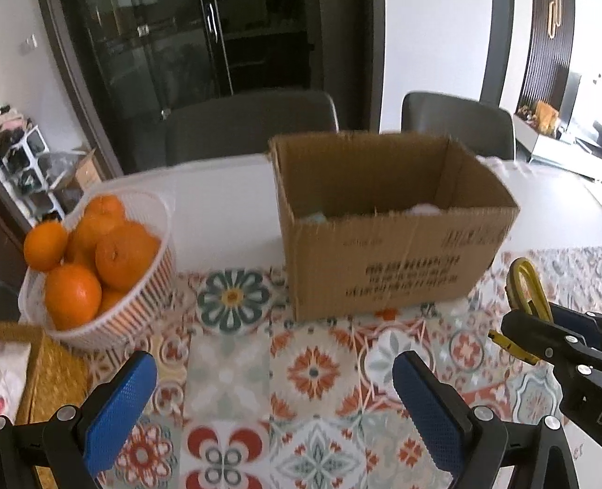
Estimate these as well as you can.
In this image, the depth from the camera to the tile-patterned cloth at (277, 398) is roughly 25.8 centimetres.
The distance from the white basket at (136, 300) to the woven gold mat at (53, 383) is 14.5 centimetres.
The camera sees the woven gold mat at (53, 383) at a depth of 19.3 centimetres.
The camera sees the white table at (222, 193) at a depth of 48.5 centimetres.
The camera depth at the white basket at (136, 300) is 27.3 centimetres.
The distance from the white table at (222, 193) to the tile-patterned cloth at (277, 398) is 35.3 centimetres.
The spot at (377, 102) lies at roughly 126.4 centimetres from the camera.
